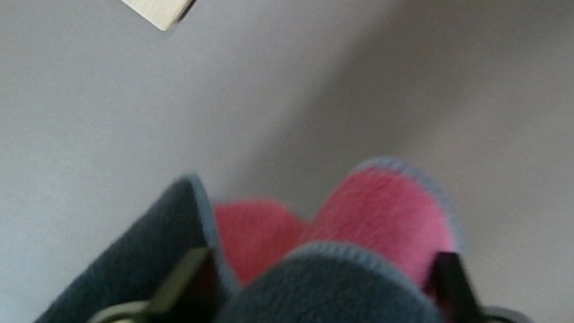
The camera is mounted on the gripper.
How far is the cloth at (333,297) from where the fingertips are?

48 mm, roughly.

